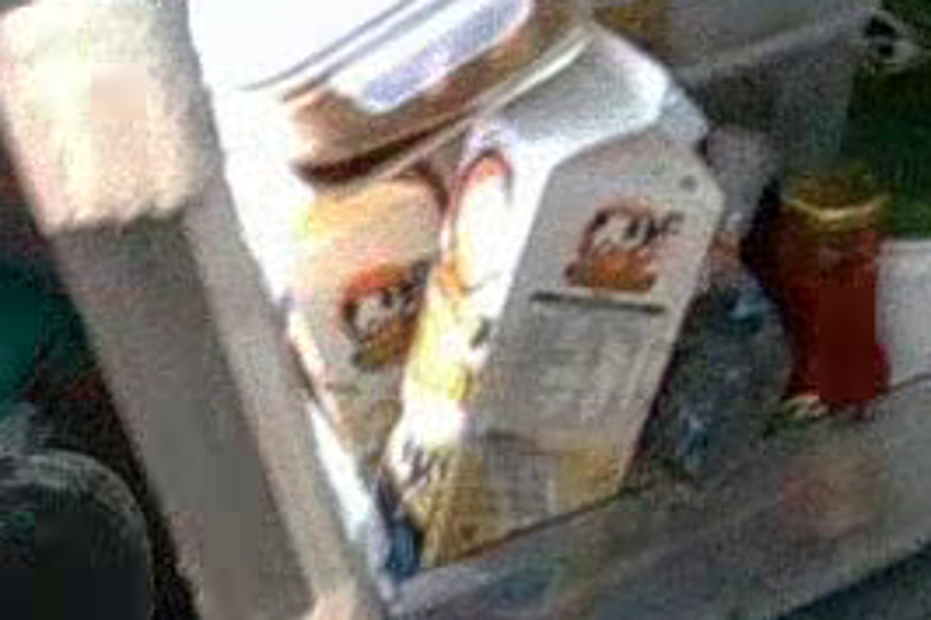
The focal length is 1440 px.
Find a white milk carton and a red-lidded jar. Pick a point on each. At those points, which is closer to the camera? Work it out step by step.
White milk carton: at (579, 225), depth ≈ 46.7 cm
Red-lidded jar: at (820, 246), depth ≈ 52.7 cm
Compare the depths: 46.7 < 52.7
Closer: white milk carton
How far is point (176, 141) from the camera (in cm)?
25.3
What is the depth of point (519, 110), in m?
0.480
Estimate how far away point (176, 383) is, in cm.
27.8
